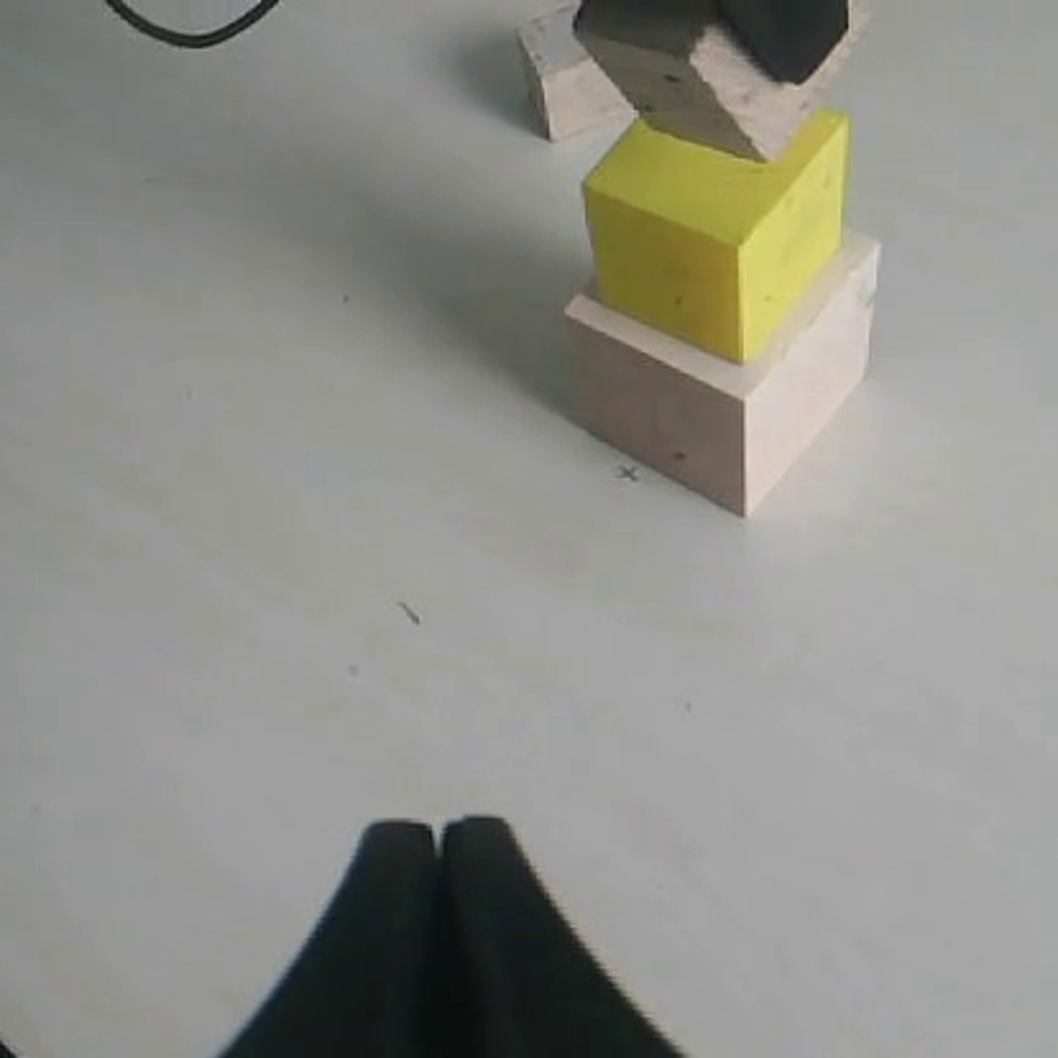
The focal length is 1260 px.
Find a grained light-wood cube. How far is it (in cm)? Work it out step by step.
Pixel: (714, 422)
Opposite edges: (581, 421), (868, 359)
Span in the image = √((868 - 581)² + (421 - 359)²) = 294 px
Actual span ≈ 11.3 cm
Depth = focal length × actual span / span in the image = 1260 × 11.3 / 294 = 48.4 cm
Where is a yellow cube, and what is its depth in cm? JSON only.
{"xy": [714, 241], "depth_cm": 38.6}
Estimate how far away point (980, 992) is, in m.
0.397
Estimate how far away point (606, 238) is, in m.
0.422
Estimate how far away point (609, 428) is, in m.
0.512
